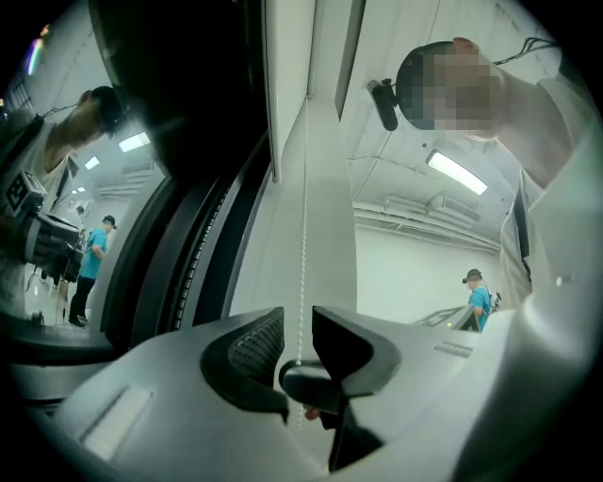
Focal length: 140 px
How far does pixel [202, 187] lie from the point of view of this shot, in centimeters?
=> It's about 23.9 centimeters away.
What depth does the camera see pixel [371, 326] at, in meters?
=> 0.063 meters.
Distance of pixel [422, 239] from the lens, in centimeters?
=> It's 228.7 centimeters away.
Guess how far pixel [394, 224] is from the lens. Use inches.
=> It's roughly 88.1 inches from the lens.
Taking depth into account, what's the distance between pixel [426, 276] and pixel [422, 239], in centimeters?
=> I'd say 72.8 centimeters.
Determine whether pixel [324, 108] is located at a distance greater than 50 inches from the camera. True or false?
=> false
